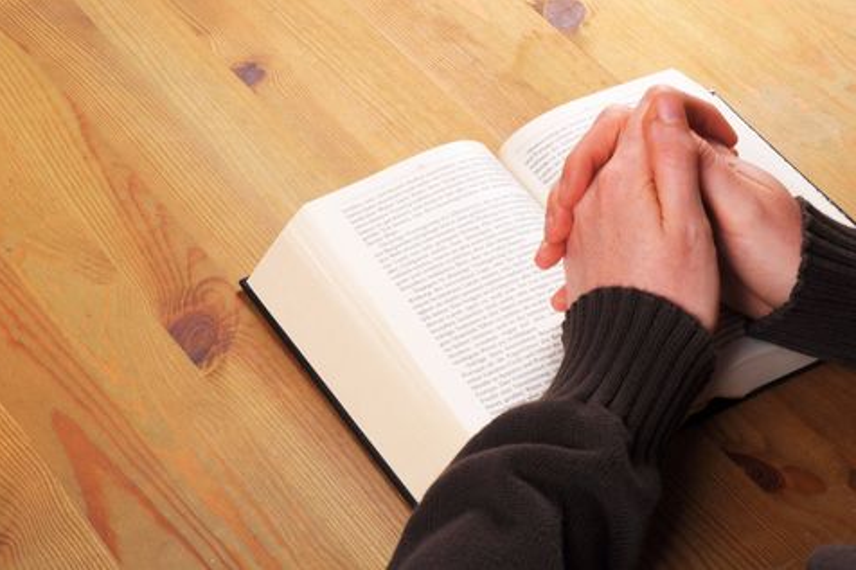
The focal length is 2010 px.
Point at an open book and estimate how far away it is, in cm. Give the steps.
Pixel: (459, 286)
Endpoints: (297, 346), (788, 168)
Size in the image = √((788 - 297)² + (346 - 168)²) = 522 px
True size ≈ 26.8 cm
Distance = focal length × true size / size in the image = 2010 × 26.8 / 522 = 103.2 cm
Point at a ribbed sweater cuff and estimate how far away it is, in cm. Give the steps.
Pixel: (633, 362)
Endpoints: (578, 301), (684, 418)
Size in the image = √((684 - 578)² + (418 - 301)²) = 158 px
True size ≈ 7.7 cm
Distance = focal length × true size / size in the image = 2010 × 7.7 / 158 = 98.0 cm
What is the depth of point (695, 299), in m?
1.00
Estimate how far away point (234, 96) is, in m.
1.17
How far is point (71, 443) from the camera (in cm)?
101.3
